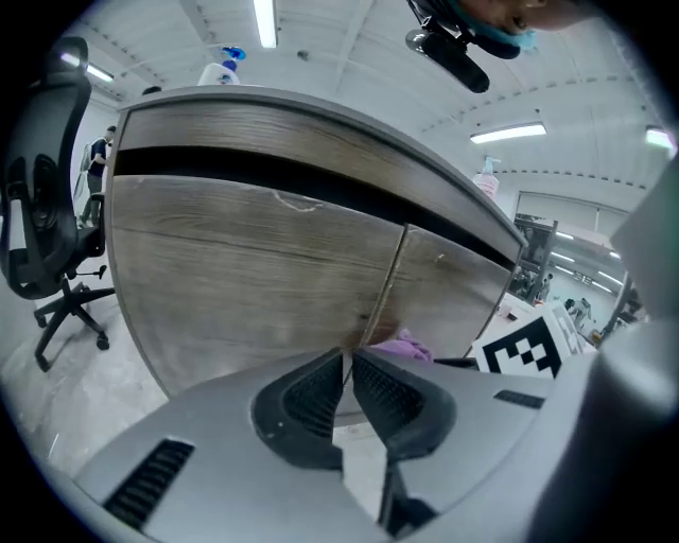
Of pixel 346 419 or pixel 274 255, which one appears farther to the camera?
pixel 346 419

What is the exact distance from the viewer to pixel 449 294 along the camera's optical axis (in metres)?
0.247

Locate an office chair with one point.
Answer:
(37,213)

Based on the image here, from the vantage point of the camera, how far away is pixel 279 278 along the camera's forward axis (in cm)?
16.6

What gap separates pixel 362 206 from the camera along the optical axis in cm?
16.4

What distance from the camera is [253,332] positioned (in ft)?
0.597

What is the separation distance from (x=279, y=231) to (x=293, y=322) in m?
0.112

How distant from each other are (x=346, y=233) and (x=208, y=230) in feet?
0.461

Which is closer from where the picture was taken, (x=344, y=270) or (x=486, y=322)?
(x=344, y=270)

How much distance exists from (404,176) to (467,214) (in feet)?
0.400

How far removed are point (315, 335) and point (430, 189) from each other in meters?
0.237

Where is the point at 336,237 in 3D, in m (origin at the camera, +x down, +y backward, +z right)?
(-0.036, -0.166, -0.005)

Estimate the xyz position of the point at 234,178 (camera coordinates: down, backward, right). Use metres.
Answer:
(-0.087, -0.122, -0.100)

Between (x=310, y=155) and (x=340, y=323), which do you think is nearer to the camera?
(x=310, y=155)

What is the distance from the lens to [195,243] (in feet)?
0.422

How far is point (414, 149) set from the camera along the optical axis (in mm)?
139

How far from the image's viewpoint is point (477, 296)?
0.276 metres

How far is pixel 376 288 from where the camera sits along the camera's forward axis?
20.3 cm
